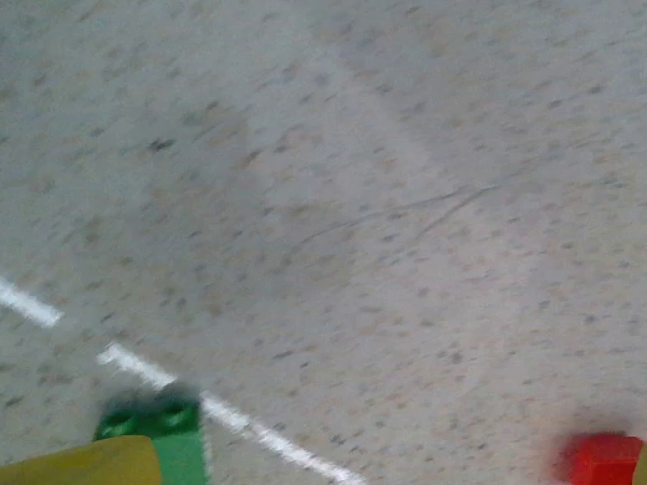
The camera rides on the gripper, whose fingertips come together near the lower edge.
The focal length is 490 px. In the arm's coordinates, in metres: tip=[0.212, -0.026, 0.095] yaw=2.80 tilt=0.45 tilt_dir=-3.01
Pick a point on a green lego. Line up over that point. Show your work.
Green lego: pixel (168, 422)
Where the gripper would land: (300, 323)
Offset right in the image ≈ -0.046 m
Offset up in the image ≈ -0.025 m
Image right, in the arm's axes = (cos(yaw), sin(yaw)) = (cos(2.80), sin(2.80)) = (-0.942, 0.335)
Image up, in the arm's axes = (-sin(yaw), cos(yaw)) = (-0.335, -0.942)
Move = offset right × image right + offset up × image up = -0.046 × (-0.942, 0.335) + (-0.025) × (-0.335, -0.942) = (0.052, 0.008) m
Target = tip + move = (0.212, -0.026) + (0.052, 0.008) = (0.264, -0.018) m
Distance to move = √(0.052² + 0.008²) = 0.053 m
Lined up already (within 0.02 m)? 0.053 ≥ 0.02, so no
